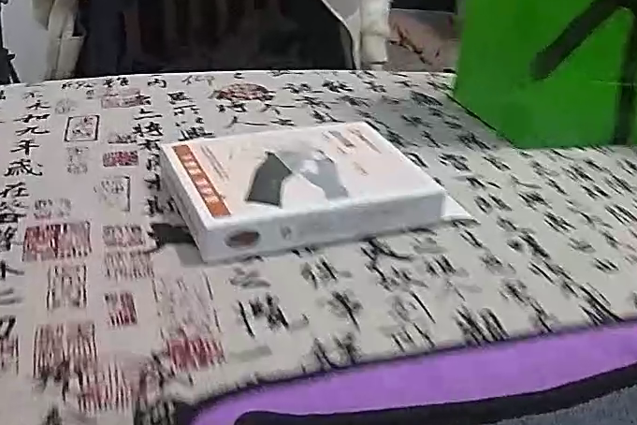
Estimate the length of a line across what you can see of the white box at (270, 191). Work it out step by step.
Physical size ~ 13.5 cm
Edge pixels: (176, 204), (424, 171)
Size in the image = sqrt((424 - 176)**2 + (204 - 171)**2) = 250 px
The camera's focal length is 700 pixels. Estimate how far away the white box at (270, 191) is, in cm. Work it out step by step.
Depth = focal length * physical size / size in the image = 700 * 13.5 / 250 = 37.8 cm
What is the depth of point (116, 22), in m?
1.169
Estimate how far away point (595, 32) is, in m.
0.434
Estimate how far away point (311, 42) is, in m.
1.274
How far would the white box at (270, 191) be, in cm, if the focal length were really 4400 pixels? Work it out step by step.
Depth = focal length * physical size / size in the image = 4400 * 13.5 / 250 = 237.6 cm
